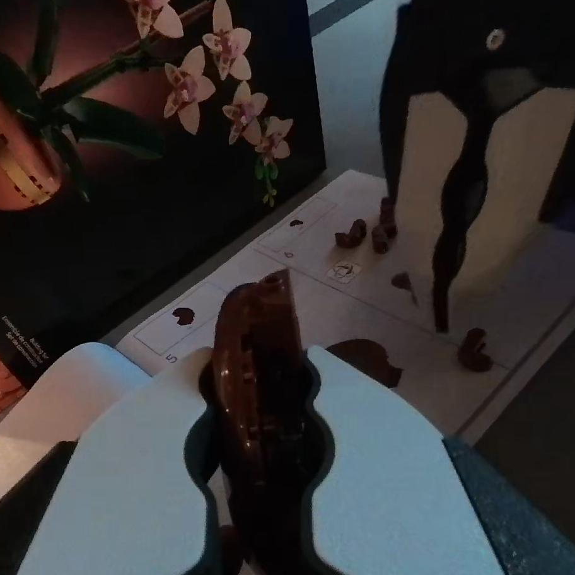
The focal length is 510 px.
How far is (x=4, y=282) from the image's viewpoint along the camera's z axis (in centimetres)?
23.2

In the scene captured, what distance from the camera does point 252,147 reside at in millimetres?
311

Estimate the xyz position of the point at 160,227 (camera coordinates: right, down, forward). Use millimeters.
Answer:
(-71, -30, 285)

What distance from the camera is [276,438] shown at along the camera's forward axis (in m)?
0.102

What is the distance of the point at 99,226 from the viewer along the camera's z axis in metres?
0.259

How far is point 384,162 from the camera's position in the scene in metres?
0.229

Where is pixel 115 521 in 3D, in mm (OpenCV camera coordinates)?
(-27, 36, 71)

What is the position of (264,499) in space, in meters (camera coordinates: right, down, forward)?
(-0.005, 0.044, 0.098)

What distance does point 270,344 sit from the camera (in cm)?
11.0

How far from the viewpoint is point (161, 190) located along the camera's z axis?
27.7 centimetres

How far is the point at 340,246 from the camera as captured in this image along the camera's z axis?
302mm

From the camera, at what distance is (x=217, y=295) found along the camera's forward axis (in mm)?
289
